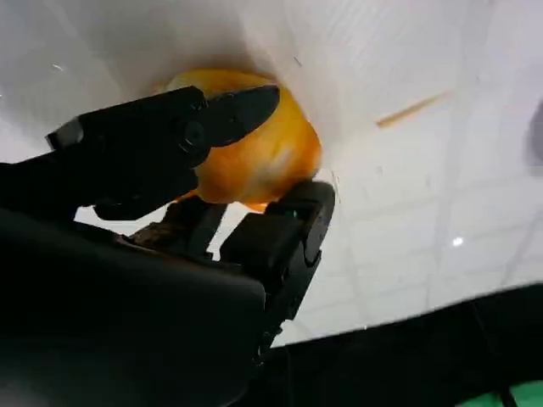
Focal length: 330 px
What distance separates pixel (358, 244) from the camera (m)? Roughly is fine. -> Roughly 0.29 m.
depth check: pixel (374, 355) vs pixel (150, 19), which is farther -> Looks like pixel (374, 355).
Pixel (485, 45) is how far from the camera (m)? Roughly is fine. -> 0.16 m, roughly.
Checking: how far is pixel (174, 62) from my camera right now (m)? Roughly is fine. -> Somewhere near 0.16 m.
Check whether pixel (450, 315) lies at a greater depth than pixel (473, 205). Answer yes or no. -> Yes
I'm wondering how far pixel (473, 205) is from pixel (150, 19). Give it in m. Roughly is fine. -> About 0.26 m.
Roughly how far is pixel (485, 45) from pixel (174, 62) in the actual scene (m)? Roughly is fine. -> That's roughly 0.15 m.
